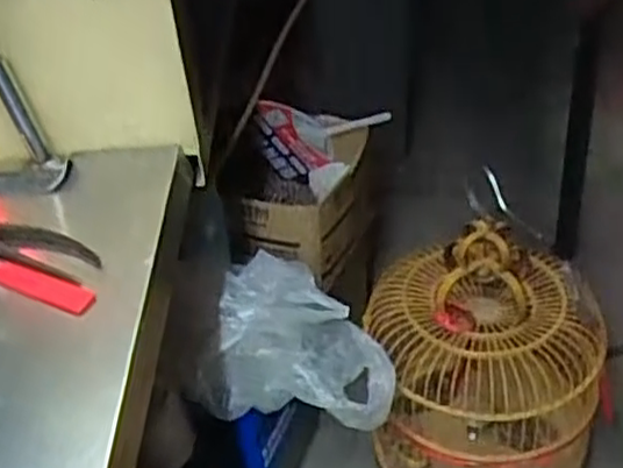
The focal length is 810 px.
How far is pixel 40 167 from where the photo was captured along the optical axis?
77.2 centimetres

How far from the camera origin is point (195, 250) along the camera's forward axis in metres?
1.083

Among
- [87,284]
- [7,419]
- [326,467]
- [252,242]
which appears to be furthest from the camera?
[326,467]

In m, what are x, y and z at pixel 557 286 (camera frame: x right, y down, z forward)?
(0.360, 0.078, 1.196)

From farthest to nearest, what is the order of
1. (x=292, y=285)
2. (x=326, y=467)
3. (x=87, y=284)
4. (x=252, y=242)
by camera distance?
1. (x=326, y=467)
2. (x=252, y=242)
3. (x=292, y=285)
4. (x=87, y=284)

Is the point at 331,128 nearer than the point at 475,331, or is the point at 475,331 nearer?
the point at 475,331

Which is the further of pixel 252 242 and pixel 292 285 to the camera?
pixel 252 242

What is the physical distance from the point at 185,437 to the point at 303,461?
17.06 inches

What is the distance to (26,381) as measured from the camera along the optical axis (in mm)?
603

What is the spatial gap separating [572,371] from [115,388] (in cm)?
77.2

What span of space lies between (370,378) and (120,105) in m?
0.474

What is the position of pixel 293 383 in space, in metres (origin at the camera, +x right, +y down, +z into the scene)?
(-0.023, 0.187, 1.010)

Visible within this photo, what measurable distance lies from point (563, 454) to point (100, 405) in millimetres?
830

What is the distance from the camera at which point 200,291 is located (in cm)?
93.4

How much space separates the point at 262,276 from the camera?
1020mm

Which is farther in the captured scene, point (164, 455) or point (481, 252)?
point (481, 252)

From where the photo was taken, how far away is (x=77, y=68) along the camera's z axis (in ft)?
2.554

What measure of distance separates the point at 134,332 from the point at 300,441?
86.6 cm

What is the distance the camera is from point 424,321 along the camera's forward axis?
114.4cm

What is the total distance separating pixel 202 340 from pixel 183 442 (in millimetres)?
178

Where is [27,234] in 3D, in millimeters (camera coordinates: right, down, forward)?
(-250, 1, 703)

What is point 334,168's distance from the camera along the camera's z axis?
1.503 metres

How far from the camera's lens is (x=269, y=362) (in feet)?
3.230
